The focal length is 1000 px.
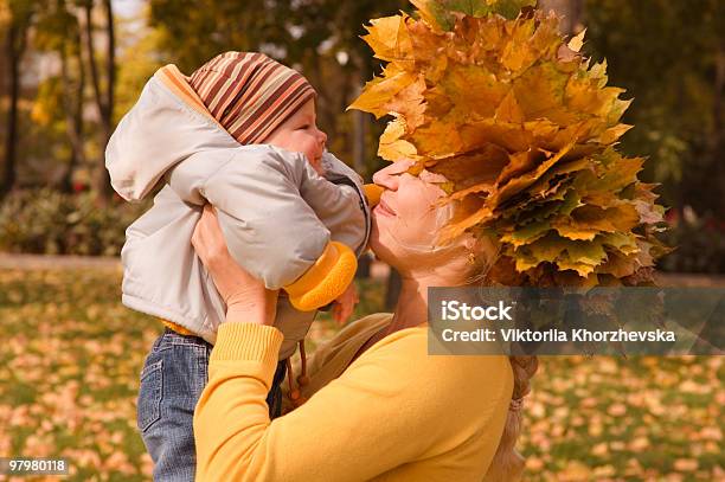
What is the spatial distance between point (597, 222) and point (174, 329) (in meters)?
1.03

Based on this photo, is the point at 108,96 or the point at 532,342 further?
the point at 108,96

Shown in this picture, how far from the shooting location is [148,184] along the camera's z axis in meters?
2.36

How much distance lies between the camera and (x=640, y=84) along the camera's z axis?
54.2ft

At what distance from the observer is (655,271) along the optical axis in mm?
2285

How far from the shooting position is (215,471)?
207 cm

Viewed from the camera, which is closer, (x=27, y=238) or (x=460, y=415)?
(x=460, y=415)

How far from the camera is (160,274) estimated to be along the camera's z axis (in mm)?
2338

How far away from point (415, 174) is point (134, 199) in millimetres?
743

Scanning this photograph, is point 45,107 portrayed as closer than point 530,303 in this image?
No

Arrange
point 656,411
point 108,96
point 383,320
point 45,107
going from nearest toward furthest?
point 383,320, point 656,411, point 108,96, point 45,107

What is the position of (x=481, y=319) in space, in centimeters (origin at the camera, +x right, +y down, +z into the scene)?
(28, 18, 235)

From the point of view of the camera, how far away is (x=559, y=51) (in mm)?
2105

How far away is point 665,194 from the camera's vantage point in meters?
20.5

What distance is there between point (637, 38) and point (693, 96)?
9.26 metres

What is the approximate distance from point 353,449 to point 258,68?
935mm

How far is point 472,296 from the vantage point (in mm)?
2357

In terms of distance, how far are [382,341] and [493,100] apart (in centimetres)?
62

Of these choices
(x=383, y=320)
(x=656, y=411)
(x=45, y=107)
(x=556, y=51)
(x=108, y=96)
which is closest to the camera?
(x=556, y=51)

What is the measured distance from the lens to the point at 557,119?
6.69 feet

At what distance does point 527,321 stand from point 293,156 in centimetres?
65

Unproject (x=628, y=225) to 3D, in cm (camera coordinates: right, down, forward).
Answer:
(55, -3, 208)

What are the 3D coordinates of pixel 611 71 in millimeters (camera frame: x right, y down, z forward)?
(3964, -2693, 15836)
